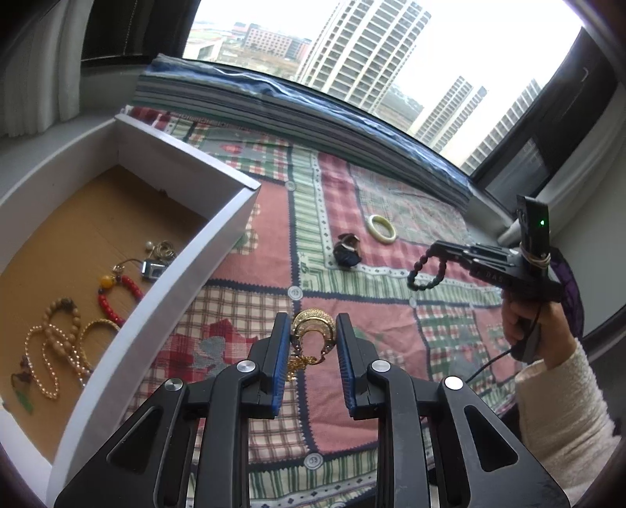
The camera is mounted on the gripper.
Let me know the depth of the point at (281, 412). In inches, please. 9.6
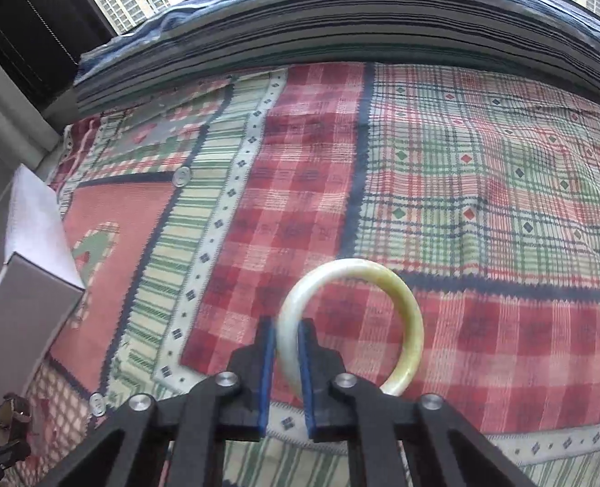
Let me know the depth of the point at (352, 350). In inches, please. 6.2
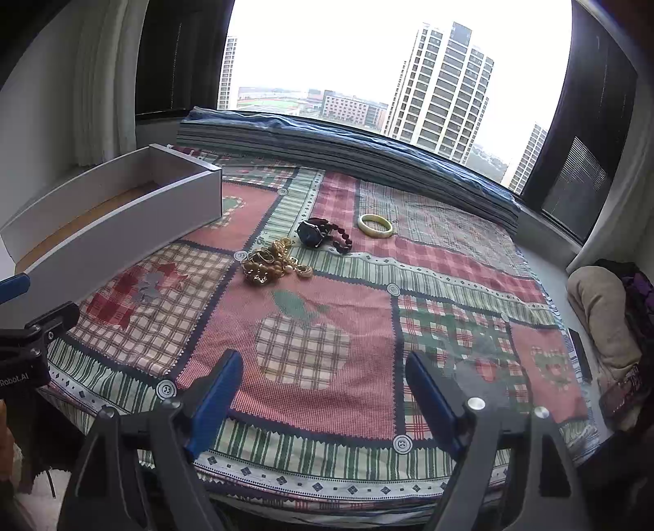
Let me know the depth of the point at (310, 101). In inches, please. 27.8
